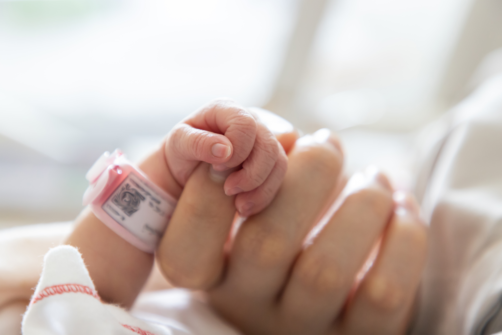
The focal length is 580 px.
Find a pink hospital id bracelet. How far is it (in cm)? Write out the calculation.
Position in the image: (128, 201)
Endpoints: (95, 162), (159, 239)
Apparent span = sqrt((159 - 95)^2 + (239 - 162)^2) = 100 px
True span: about 2.8 cm
Distance = focal length * true span / apparent span = 580 * 2.8 / 100 = 16.2 cm
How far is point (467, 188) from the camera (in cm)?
18.6
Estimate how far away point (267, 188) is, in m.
0.155
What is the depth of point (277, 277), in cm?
16.6
